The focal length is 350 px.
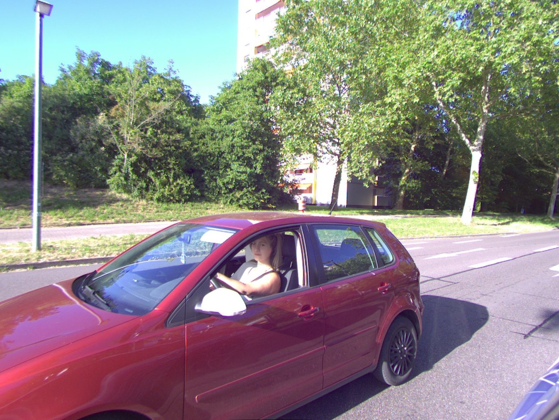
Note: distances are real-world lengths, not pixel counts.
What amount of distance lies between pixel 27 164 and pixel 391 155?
35.7 meters

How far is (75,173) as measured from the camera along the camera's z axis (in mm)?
18426

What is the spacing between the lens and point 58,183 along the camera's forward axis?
18.3m

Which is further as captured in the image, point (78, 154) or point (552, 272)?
point (78, 154)

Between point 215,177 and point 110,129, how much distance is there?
667 cm

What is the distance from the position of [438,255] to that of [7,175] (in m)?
20.5

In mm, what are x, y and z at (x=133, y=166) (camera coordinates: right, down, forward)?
(-8355, -2423, 19687)

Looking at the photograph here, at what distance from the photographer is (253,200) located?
2208 centimetres

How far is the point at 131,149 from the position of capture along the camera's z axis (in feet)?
63.9

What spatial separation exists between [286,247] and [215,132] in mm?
20275

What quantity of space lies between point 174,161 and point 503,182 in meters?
46.8

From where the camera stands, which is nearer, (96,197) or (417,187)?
(96,197)

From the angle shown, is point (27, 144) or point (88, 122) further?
point (88, 122)

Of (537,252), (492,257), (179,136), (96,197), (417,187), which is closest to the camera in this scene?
(492,257)

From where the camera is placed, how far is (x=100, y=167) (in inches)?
748

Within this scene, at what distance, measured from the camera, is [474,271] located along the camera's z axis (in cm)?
859

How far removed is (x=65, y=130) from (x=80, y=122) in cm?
98

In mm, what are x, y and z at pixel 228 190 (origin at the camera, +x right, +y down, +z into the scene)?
(-3297, -1178, 22151)

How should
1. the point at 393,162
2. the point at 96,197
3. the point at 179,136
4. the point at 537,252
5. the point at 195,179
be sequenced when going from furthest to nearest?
1. the point at 393,162
2. the point at 195,179
3. the point at 179,136
4. the point at 96,197
5. the point at 537,252

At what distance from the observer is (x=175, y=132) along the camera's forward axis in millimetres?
19955

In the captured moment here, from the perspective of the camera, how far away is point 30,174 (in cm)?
1815

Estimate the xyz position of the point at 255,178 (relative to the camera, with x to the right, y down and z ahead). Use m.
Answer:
(-1.53, -1.96, 22.29)

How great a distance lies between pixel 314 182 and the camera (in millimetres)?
48243
